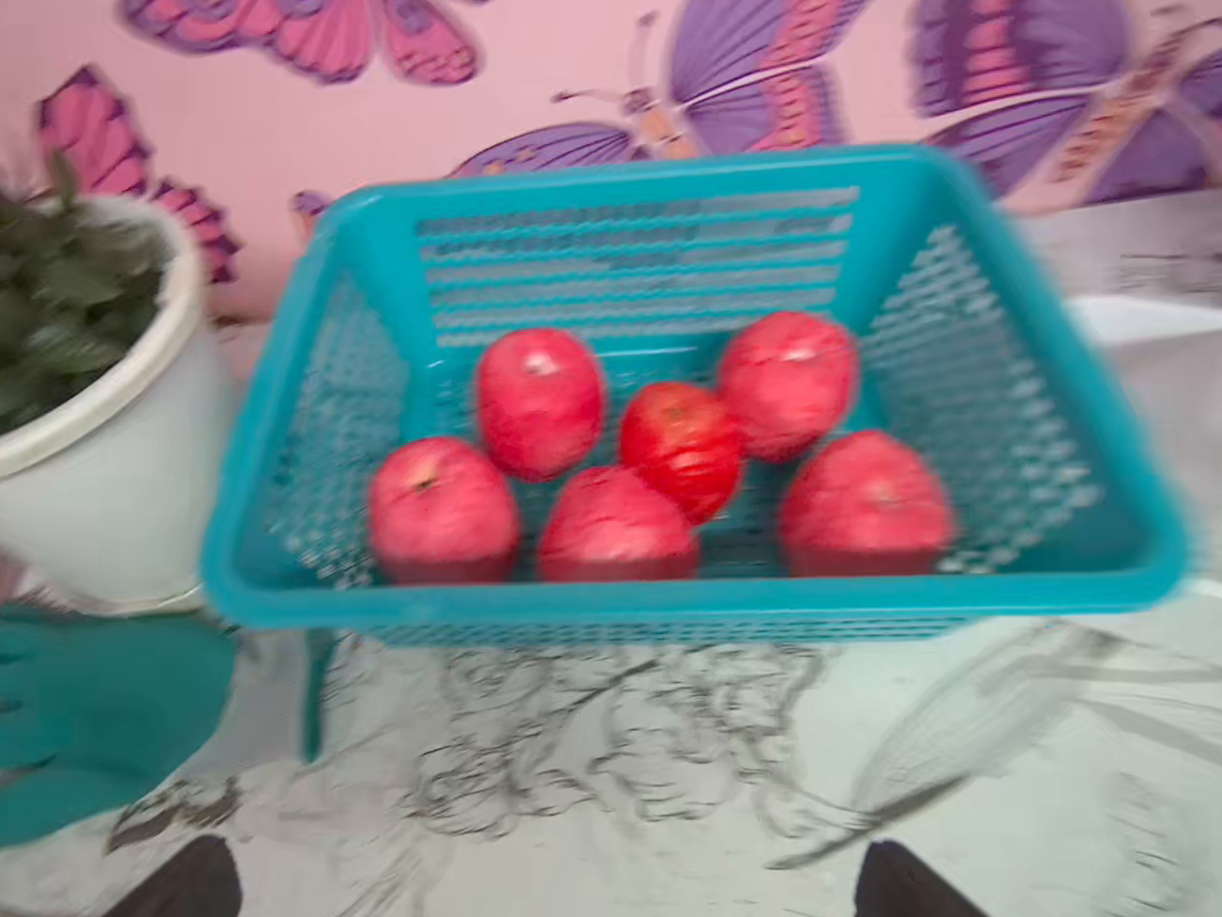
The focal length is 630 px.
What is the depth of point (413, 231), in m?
0.37
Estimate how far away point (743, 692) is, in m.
0.30
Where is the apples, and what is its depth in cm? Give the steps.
Position in the image: (679, 446)
Edge pixels: (634, 398), (738, 487)
Size in the image = sqrt((738 - 634)**2 + (487 - 398)**2) = 137 px
Physical size ~ 6.6 cm
Depth = focal length * physical size / size in the image = 630 * 6.6 / 137 = 30.4 cm
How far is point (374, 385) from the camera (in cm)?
36.9
